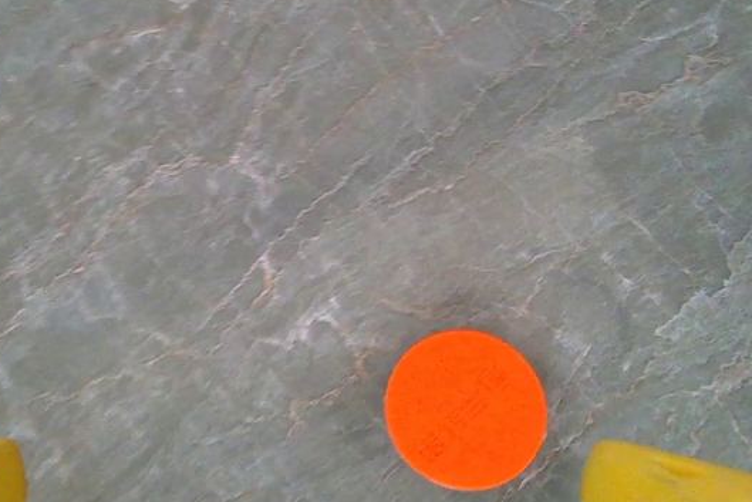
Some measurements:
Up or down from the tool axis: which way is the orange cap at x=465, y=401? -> It's down.
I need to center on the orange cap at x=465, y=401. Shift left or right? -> That's right.
